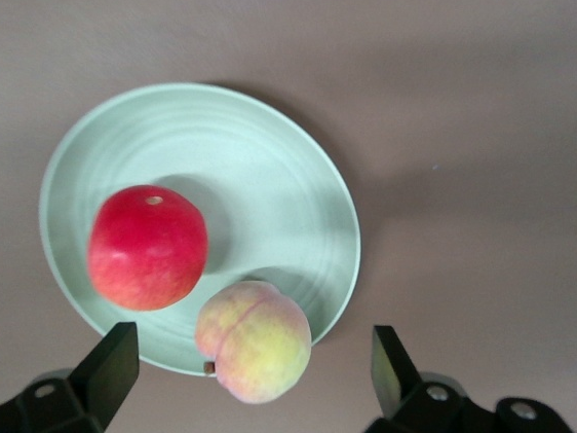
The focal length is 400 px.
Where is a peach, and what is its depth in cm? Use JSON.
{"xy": [254, 341], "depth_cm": 23.8}
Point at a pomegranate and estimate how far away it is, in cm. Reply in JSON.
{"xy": [148, 246], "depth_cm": 23.2}
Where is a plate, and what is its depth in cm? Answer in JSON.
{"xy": [262, 187], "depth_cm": 28.6}
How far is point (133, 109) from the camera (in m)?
0.260
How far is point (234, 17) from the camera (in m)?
0.255
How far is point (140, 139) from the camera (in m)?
0.277
